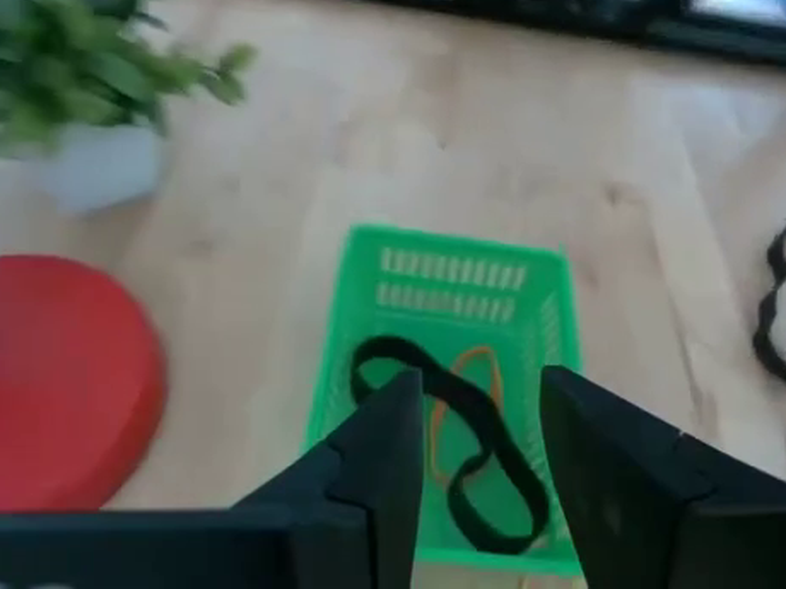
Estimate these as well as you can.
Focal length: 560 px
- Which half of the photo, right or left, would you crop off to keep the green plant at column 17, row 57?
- right
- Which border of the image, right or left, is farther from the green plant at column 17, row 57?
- right
